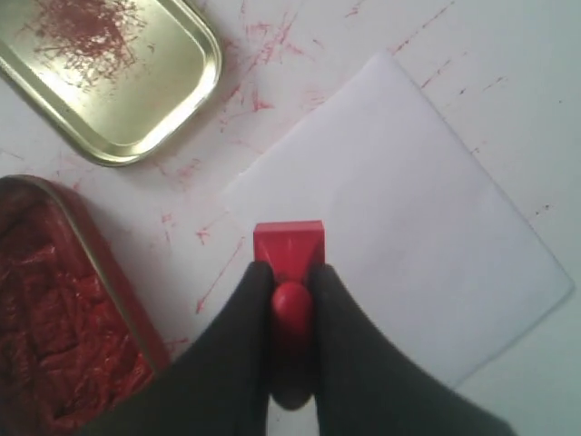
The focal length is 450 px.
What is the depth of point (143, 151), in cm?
21.7
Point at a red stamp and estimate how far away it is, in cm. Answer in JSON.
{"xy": [289, 248], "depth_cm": 11.7}
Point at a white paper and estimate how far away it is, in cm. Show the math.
Position in the image: (408, 246)
Edges: (301, 123), (500, 351)
Apparent span = sqrt((500 - 301)^2 + (351 - 123)^2) = 303 px
True span ≈ 14.8 cm
Depth = focal length * true span / apparent span = 450 * 14.8 / 303 = 22.0 cm
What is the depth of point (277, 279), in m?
0.115
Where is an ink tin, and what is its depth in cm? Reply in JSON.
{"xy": [64, 337], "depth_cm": 21.5}
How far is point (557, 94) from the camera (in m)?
0.227
